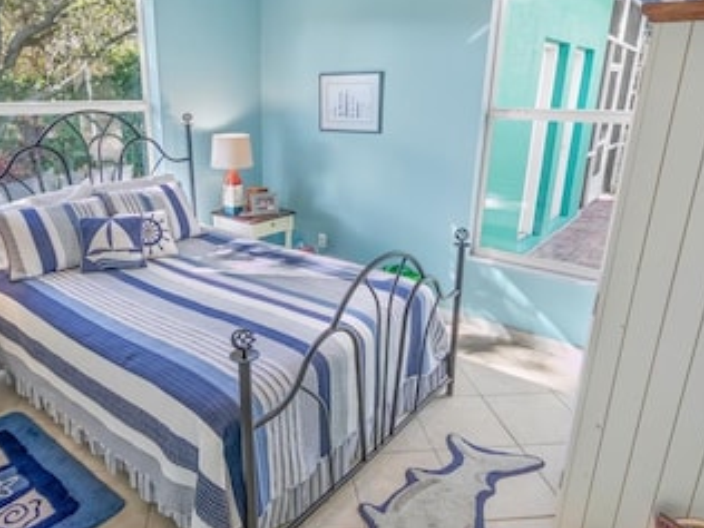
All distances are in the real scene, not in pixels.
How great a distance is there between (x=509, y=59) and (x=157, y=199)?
7.23 ft

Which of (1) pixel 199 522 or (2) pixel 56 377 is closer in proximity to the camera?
(1) pixel 199 522

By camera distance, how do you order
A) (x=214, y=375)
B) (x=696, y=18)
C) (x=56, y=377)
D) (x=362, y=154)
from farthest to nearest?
(x=362, y=154) > (x=56, y=377) > (x=214, y=375) > (x=696, y=18)

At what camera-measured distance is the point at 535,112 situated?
3110 mm

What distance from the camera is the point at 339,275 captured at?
2611mm

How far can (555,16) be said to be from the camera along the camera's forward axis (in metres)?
3.16

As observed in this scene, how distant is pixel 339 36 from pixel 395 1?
1.51ft

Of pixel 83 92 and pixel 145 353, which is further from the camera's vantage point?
pixel 83 92

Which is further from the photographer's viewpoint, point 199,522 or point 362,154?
point 362,154

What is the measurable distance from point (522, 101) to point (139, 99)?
7.91 ft

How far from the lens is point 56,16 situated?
9.27ft

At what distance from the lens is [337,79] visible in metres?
3.65

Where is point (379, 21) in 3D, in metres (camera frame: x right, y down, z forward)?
(0.16, -1.59, 3.39)

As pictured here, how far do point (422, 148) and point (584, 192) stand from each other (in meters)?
1.13

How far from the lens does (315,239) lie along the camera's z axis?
4156 mm

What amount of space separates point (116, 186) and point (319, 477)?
198cm

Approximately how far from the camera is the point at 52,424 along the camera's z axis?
2.32 metres

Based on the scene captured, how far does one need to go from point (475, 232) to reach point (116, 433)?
2392 millimetres

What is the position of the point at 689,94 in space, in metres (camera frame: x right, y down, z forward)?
(0.84, -0.43, 1.40)

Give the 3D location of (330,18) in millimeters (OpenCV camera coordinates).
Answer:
(-170, -1706, 3578)

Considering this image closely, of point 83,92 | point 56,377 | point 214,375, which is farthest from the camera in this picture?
point 83,92

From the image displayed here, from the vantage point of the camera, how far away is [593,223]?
3606 mm

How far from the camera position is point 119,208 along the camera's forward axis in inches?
108
